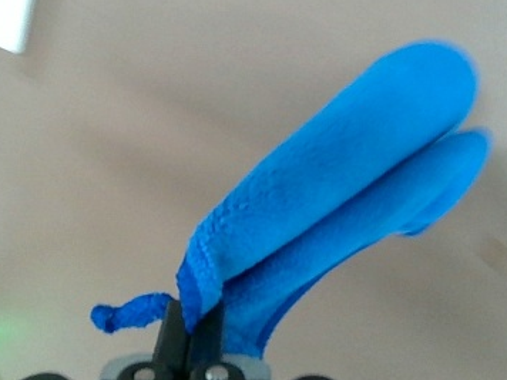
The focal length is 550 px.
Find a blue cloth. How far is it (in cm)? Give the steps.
Location: (380, 162)
Edges: (285, 142), (370, 243)
Apparent span = √((370 − 285)² + (243 − 142)²) = 132 px
Physical span ≈ 4.9 cm
Distance from the camera = focal length × physical span ÷ apparent span = 550 × 4.9 ÷ 132 = 20.4 cm
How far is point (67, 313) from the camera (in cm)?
76.9
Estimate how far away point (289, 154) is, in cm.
19.5
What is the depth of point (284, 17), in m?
0.591
